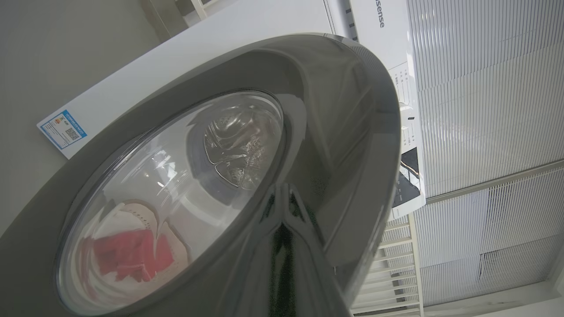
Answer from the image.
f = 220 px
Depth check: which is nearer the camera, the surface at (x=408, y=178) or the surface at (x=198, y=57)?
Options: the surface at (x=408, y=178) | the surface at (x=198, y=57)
the surface at (x=198, y=57)
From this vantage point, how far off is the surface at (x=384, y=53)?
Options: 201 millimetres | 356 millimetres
356 millimetres
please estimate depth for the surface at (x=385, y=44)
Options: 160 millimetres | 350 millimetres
350 millimetres
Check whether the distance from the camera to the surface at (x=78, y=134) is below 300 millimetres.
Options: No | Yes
No
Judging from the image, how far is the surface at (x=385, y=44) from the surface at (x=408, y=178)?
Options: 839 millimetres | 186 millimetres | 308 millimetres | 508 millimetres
308 millimetres
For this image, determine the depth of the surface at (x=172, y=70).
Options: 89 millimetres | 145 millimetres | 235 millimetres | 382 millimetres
382 millimetres
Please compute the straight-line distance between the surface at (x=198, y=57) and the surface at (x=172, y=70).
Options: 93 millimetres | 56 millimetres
56 millimetres
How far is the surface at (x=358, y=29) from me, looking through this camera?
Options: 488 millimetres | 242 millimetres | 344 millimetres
344 millimetres
